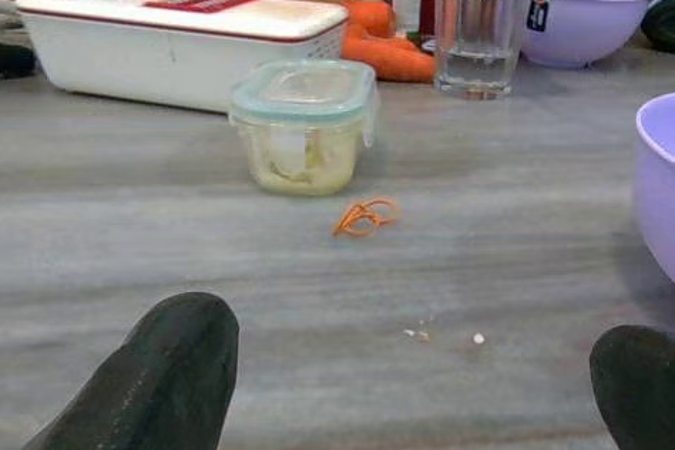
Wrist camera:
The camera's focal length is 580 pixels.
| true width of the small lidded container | 66 mm |
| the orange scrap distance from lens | 275 mm |
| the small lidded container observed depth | 261 mm |
